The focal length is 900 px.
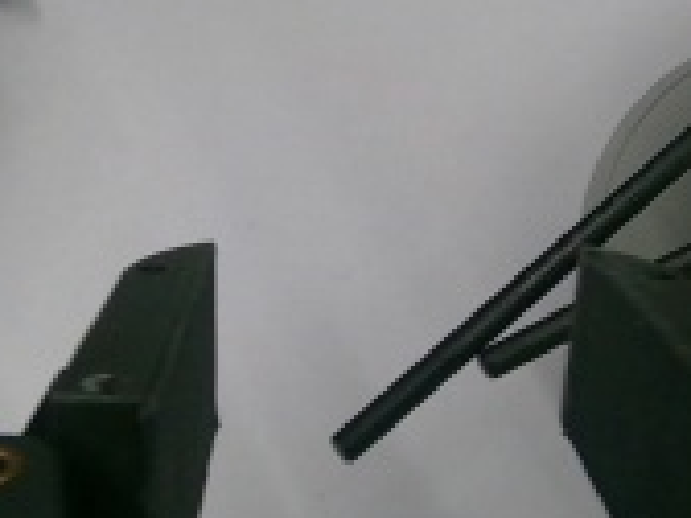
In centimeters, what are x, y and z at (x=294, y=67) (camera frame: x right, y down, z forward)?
(-1.4, -5.1, 23.7)

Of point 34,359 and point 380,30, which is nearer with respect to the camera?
point 34,359

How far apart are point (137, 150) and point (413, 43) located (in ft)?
0.26

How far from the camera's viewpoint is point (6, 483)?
66 millimetres

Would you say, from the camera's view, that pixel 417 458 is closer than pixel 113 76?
Yes

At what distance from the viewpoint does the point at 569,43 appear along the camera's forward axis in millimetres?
237

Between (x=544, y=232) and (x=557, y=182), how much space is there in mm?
15

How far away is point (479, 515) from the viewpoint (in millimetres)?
170

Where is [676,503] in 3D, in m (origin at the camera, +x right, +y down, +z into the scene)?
(0.029, 0.021, 0.079)

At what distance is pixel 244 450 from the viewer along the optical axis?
179 mm

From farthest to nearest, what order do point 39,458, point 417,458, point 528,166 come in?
point 528,166 > point 417,458 > point 39,458

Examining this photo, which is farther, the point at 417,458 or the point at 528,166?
the point at 528,166

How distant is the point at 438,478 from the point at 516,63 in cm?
11.4

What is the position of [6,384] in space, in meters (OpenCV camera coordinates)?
(-0.073, 0.027, 0.189)

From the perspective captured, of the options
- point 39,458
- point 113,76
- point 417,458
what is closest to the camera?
point 39,458

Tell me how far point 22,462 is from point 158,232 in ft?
0.48

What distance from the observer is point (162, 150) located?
0.734 feet

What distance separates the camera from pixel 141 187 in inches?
8.56

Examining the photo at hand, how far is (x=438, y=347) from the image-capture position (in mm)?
179

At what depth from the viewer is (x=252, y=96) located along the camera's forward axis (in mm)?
232

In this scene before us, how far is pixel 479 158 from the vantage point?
0.22 meters

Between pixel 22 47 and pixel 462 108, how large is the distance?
0.409 feet

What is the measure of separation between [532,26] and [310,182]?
78mm
